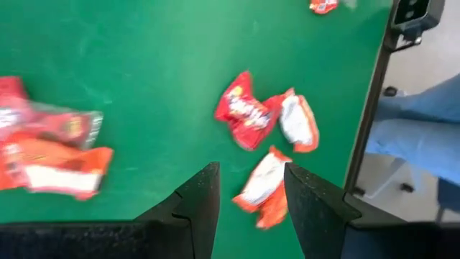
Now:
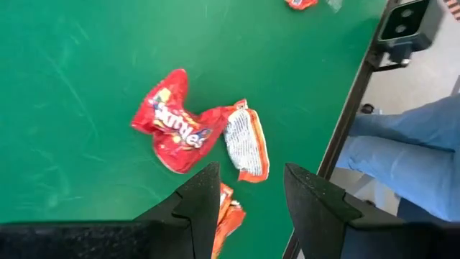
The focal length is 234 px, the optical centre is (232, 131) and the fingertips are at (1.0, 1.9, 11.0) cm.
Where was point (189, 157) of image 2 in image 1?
[258, 136]
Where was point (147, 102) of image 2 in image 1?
[224, 98]
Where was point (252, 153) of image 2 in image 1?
[303, 128]
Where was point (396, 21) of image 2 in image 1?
[405, 8]
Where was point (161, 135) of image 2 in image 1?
[236, 122]
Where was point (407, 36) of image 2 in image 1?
[416, 19]
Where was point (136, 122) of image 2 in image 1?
[217, 114]
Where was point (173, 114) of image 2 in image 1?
[247, 103]
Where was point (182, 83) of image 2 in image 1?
[249, 80]
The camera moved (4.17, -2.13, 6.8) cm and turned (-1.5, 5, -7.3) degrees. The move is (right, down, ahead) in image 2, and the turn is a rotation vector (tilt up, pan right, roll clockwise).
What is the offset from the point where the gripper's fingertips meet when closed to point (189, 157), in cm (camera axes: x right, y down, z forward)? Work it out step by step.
Same point in image 1: (258, 136)
Lens distortion: small
Corrected for the turn = (258, 136) rotated by (1.5, -5, 7.3) degrees = (237, 132)
Parallax in x = 237 - 189 = 48 px
Pixels from centre = 237 - 232 = 5 px
Depth = (focal length × move right - pixels from centre × move ahead) / parallax = (234 × 4.17 - 5 × 6.8) / 48 = (975.78 - 34) / 48 = 941.78 / 48 = 19.6 cm
Right of the camera = (x - centre x) × depth / focal length = (189 - 232) × 19.6 / 234 = -3.6 cm
Down from the camera = (y - centre y) × depth / focal length = (157 - 131) × 19.6 / 234 = 2.2 cm
Offset = (right, down, depth) - fingertips = (-3.6, 2.2, 19.6) - (1.0, 1.9, 11.0) = (-4.6, 0.3, 8.6) cm
Between the fingers? no
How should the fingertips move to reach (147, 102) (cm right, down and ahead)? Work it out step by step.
Same point in image 1: (224, 98)
Lens distortion: small
Corrected for the turn = (224, 98) rotated by (1.5, -5, 7.3) degrees = (208, 89)
Parallax in x = 208 - 147 = 61 px
Pixels from centre = 208 - 232 = -24 px
Depth = (focal length × move right - pixels from centre × move ahead) / parallax = (234 × 4.17 - (-24) × 6.8) / 61 = (975.78 - (-163.2)) / 61 = 1138.98 / 61 = 18.7 cm
Right of the camera = (x - centre x) × depth / focal length = (147 - 232) × 18.7 / 234 = -6.8 cm
Down from the camera = (y - centre y) × depth / focal length = (102 - 131) × 18.7 / 234 = -2.3 cm
Offset = (right, down, depth) - fingertips = (-6.8, -2.3, 18.7) - (1.0, 1.9, 11.0) = (-7.8, -4.2, 7.7) cm
Between the fingers? no
